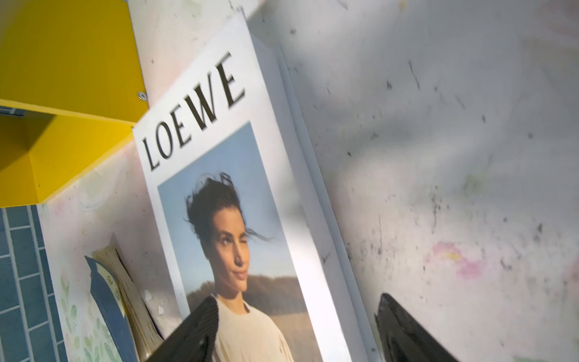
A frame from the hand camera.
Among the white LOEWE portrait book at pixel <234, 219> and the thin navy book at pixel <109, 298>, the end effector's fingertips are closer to the white LOEWE portrait book.
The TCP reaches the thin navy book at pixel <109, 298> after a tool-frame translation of 31.7 cm to the left, 22.6 cm down and 17.6 cm forward.
